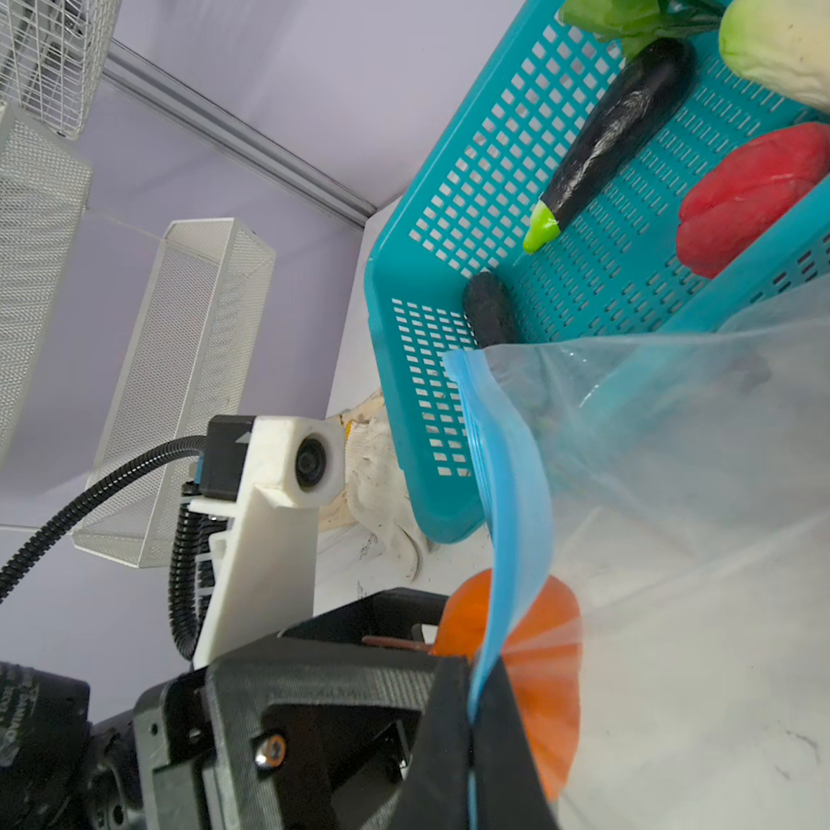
I'm about to grab the smaller dark eggplant at (645, 95). How wide is it?
A: 3.8cm B: 6.7cm C: 2.1cm
A
Report the point-to-point distance between the orange toy at (542, 654) and the smaller dark eggplant at (645, 95).
A: 32.9cm B: 56.8cm C: 19.0cm D: 11.0cm
A
At what distance from the camera does the smaller dark eggplant at (645, 95) appear?
A: 14.7cm B: 30.7cm
B
